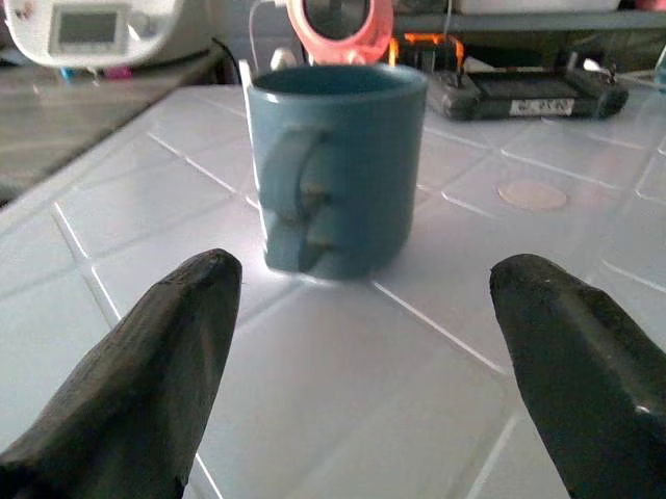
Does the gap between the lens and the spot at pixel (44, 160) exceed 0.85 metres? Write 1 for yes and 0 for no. 0
